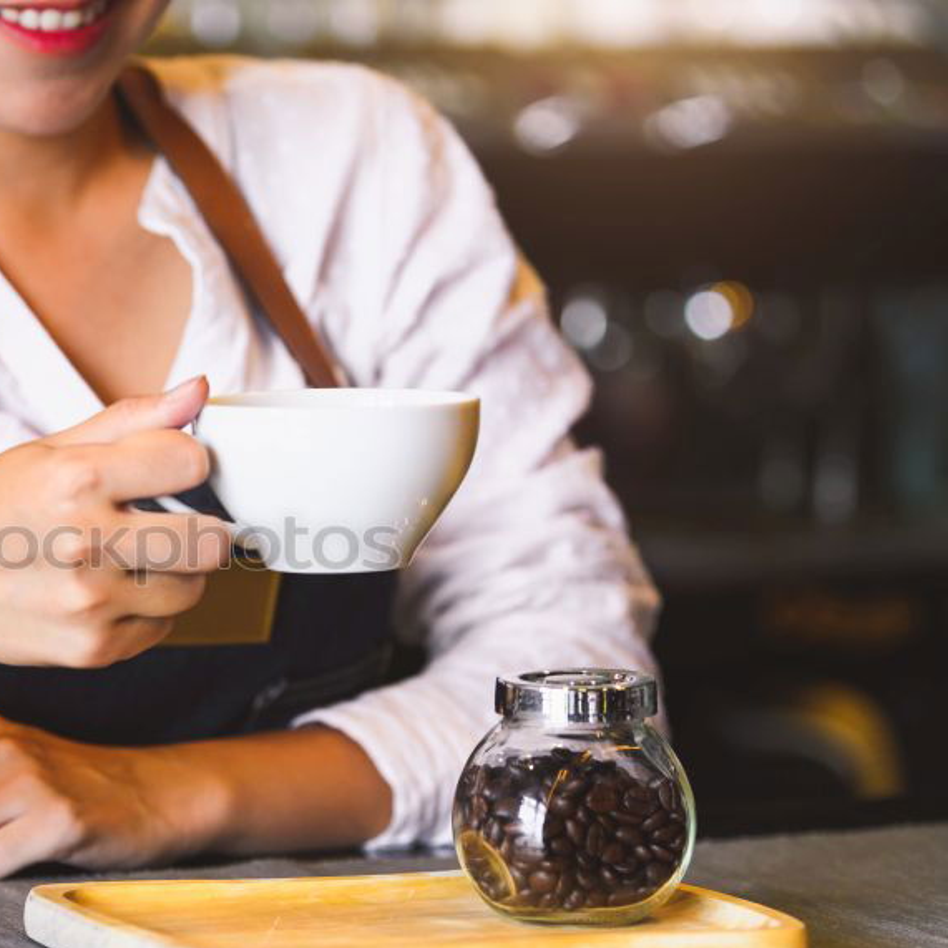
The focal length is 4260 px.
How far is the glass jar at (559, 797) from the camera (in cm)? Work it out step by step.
Edges: (573, 670), (573, 924)
Physical size ≈ 8.3 cm
Size in pixels = 924 − 670 = 254 px
Distance = focal length × physical size ÷ size in pixels = 4260 × 8.3 ÷ 254 = 139.2 cm
